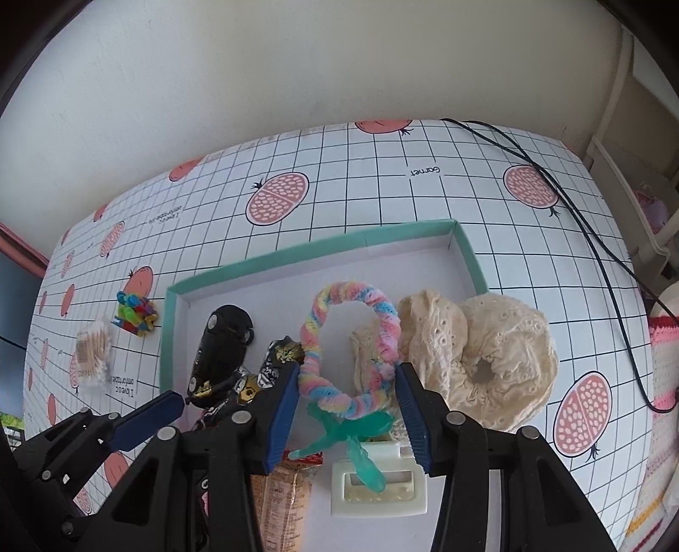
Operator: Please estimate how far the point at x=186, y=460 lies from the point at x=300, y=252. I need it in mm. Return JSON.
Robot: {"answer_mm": 145}
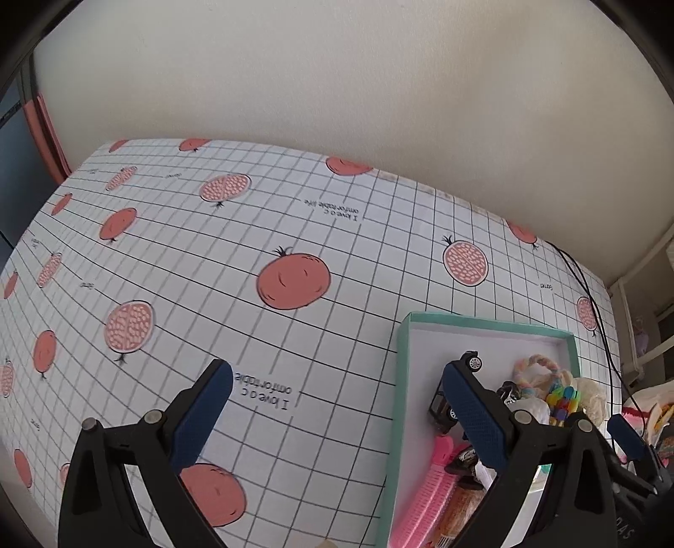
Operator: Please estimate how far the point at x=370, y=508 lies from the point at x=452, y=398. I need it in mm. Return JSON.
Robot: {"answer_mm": 139}
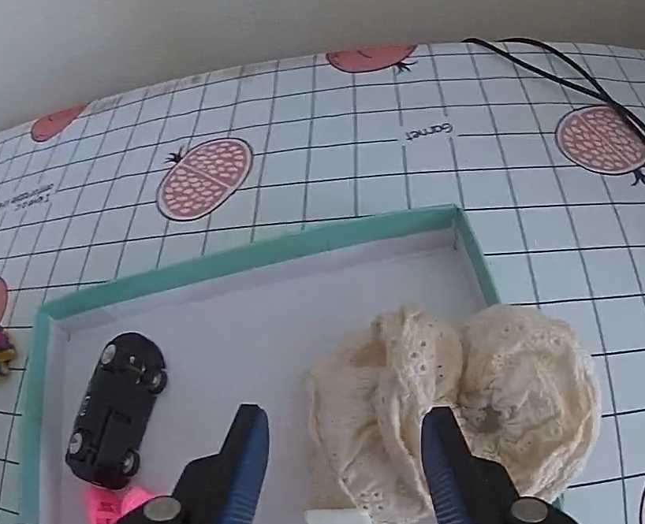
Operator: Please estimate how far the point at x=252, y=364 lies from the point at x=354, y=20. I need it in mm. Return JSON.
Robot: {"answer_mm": 312}
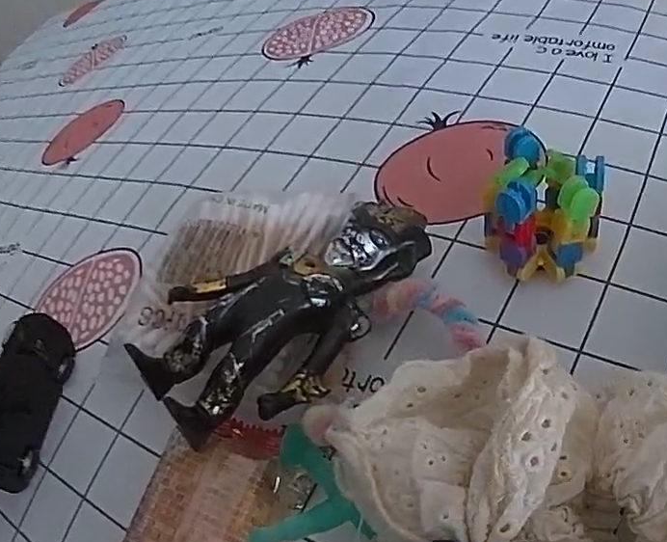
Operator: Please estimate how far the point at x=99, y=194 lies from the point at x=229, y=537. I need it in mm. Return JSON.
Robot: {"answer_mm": 242}
